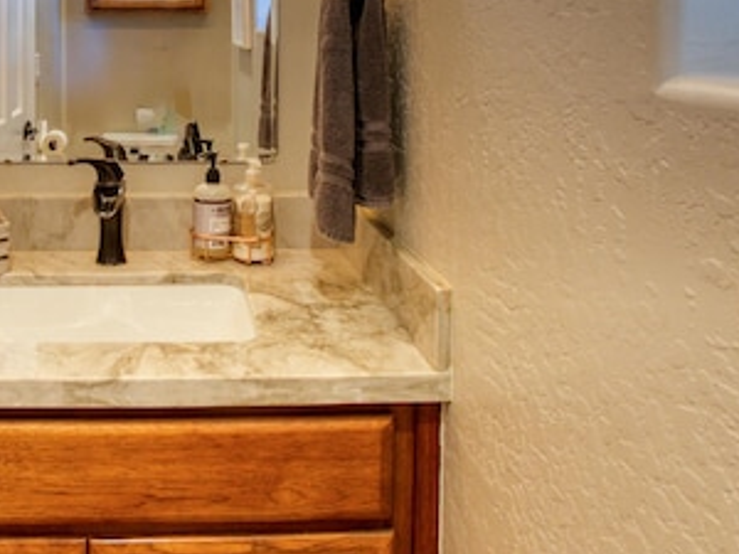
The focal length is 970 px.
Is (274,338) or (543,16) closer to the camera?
(543,16)

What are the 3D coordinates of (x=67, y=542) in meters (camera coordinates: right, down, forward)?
(-0.40, 0.35, 1.29)

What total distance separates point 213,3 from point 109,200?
0.44 m

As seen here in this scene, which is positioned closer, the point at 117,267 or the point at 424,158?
the point at 424,158

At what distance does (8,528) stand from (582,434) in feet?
2.56

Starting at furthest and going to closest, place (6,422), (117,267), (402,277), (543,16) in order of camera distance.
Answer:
(117,267) → (402,277) → (6,422) → (543,16)

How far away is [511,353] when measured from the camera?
1.10 m

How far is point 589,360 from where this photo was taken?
894mm

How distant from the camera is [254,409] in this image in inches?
51.9

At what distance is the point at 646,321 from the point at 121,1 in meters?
1.36

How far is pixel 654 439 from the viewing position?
786 millimetres

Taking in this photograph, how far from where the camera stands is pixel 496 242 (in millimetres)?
1122

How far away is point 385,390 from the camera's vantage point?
4.35ft

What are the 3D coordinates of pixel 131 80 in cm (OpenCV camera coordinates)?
(-47, -39, 185)

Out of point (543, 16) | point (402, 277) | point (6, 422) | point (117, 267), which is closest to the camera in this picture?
point (543, 16)

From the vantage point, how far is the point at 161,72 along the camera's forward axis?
6.09ft

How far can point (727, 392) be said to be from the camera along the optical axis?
69 cm

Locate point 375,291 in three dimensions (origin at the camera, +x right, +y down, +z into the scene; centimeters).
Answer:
(1, 2, 168)

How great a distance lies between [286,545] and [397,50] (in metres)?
0.76

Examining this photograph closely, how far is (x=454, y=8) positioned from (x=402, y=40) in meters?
0.28

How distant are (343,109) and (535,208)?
21.3 inches

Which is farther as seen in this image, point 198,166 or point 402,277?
point 198,166

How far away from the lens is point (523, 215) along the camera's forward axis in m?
1.03
